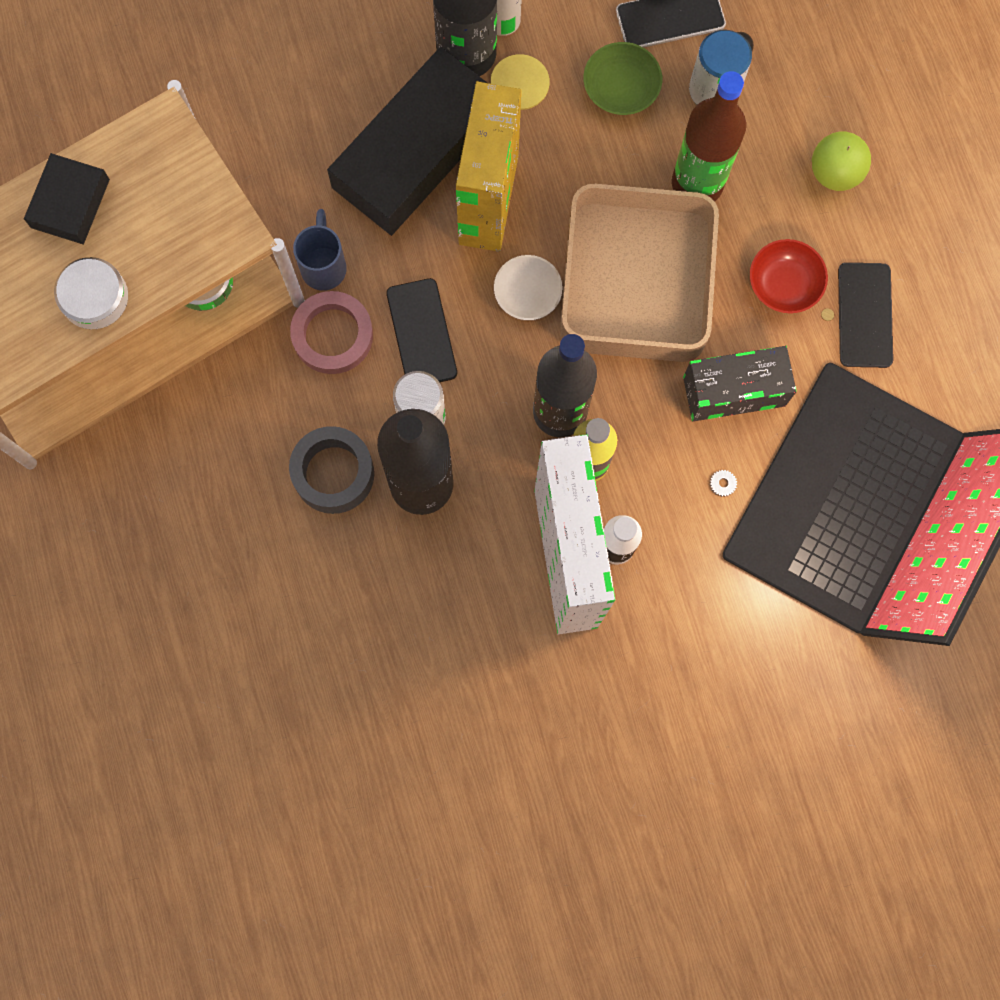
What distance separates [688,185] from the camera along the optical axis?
206.8cm

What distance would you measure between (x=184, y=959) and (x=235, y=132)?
1.147 meters

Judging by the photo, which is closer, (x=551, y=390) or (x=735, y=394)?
(x=551, y=390)

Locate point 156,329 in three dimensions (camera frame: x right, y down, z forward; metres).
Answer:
(-0.478, -0.237, 2.064)

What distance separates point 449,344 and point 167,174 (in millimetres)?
443

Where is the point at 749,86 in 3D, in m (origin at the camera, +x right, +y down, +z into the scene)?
(0.364, -0.603, 2.162)

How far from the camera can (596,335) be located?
6.829 feet

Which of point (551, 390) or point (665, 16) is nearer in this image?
point (551, 390)

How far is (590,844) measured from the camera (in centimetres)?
194.5

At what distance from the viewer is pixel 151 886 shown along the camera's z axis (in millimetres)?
1930

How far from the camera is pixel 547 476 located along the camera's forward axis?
1.752 meters

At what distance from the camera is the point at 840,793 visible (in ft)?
6.434

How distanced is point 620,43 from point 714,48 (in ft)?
0.520

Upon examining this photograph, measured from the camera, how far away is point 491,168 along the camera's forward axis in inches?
75.22

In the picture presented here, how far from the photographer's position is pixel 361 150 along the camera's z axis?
206.6 cm

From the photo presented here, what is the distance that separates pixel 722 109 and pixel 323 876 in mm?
1112

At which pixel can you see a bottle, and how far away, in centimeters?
[622,538], 189.1 centimeters

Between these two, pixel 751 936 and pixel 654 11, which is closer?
pixel 751 936
